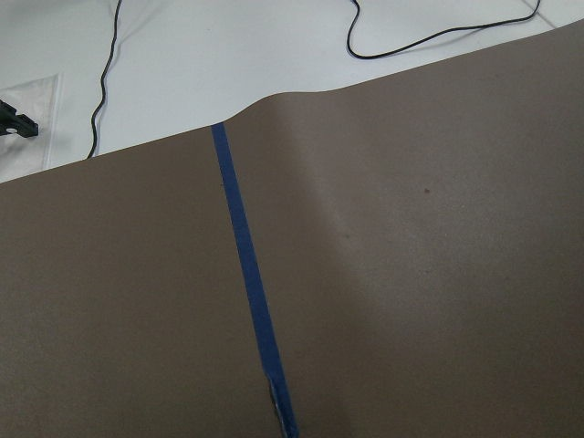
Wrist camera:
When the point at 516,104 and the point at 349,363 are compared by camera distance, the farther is the point at 516,104.
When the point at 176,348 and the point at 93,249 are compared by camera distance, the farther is the point at 93,249.
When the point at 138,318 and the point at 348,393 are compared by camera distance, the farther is the point at 138,318.
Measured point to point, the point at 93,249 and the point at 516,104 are 0.313 meters apart.
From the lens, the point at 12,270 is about 0.283 meters away.
